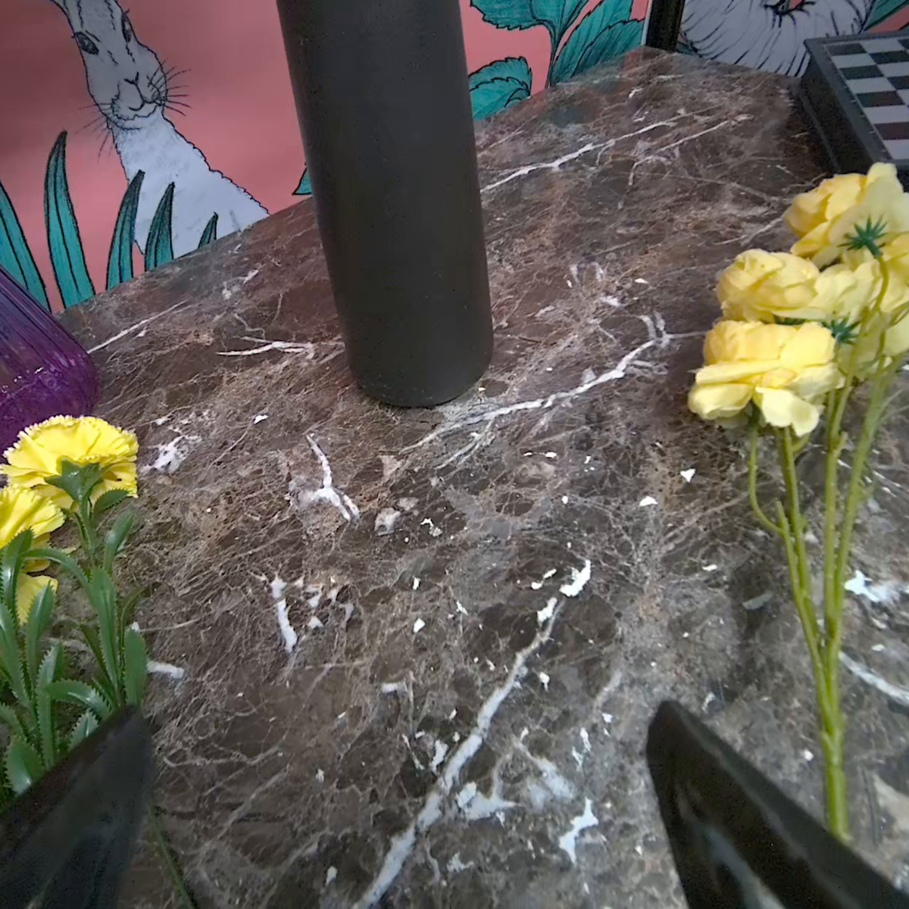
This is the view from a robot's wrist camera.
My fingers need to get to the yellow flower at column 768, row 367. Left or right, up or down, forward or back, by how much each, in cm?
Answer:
17.8 centimetres to the right, 0.8 centimetres up and 16.8 centimetres forward, relative to the hand.
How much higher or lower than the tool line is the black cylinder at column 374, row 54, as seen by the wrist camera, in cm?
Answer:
Looks like 12.4 centimetres up.
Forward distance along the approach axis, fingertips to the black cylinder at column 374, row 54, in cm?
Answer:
Something like 18.0 centimetres.
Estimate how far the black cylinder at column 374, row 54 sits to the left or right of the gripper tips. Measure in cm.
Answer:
0.8 centimetres to the left to line up with the black cylinder at column 374, row 54.
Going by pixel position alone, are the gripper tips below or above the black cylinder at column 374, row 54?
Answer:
In the photo, the gripper tips are below the black cylinder at column 374, row 54.
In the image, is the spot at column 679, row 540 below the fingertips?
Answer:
No.
